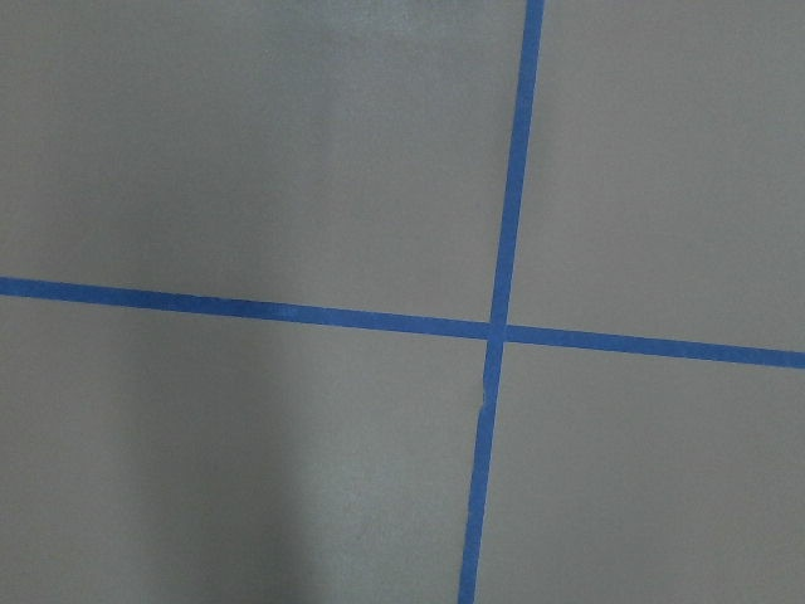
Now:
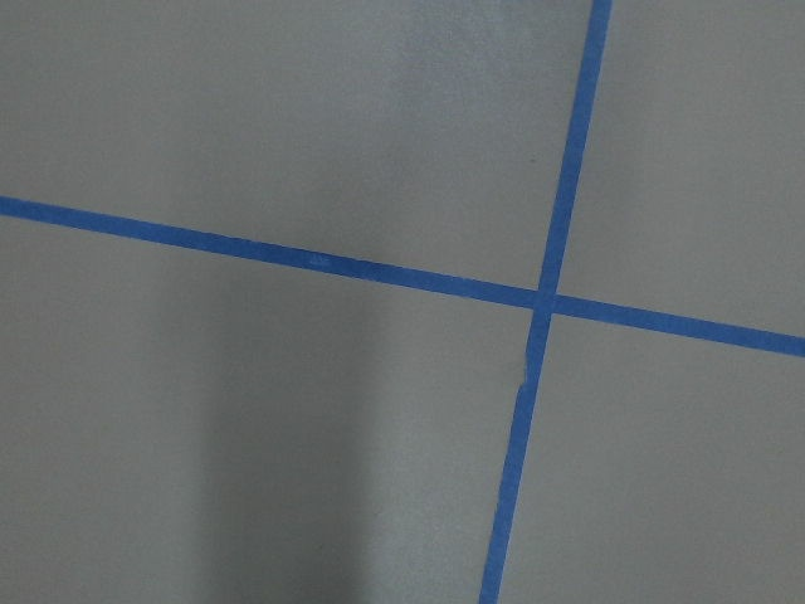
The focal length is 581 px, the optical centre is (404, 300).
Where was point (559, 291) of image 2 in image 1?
[509, 322]
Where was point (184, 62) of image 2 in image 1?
[138, 131]
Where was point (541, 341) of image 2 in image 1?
[496, 367]
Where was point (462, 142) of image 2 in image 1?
[411, 193]
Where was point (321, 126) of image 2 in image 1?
[278, 185]
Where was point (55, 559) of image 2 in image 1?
out of view
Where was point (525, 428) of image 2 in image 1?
[487, 446]
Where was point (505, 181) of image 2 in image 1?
[453, 226]
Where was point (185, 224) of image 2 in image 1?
[154, 287]
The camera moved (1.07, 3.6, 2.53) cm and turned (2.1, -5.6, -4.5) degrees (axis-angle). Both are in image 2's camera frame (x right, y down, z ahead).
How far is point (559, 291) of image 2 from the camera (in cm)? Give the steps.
Same point in image 1: (509, 322)
Lens distortion: small
With the camera's turn undone = (509, 322) rotated by (-2.1, 5.6, 4.5) degrees = (566, 355)
Parallax in y = 355 − 291 = 64 px
Pixels from centre = 355 − 300 = 55 px
Depth = (focal length × move down − pixels from centre × move ahead) ÷ parallax = (581 × 3.6 − 55 × 2.53) ÷ 64 = (2091.6 − 139.15) ÷ 64 = 1952.45 ÷ 64 = 30.5 cm
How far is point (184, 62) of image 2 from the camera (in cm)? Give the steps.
Same point in image 1: (138, 131)
Lens distortion: small
With the camera's turn undone = (138, 131) rotated by (-2.1, 5.6, 4.5) degrees = (219, 143)
Parallax in y = 143 − 62 = 81 px
Pixels from centre = 143 − 300 = -157 px
Depth = (focal length × move down − pixels from centre × move ahead) ÷ parallax = (581 × 3.6 − (-157) × 2.53) ÷ 81 = (2091.6 − (-397.21)) ÷ 81 = 2488.81 ÷ 81 = 30.7 cm
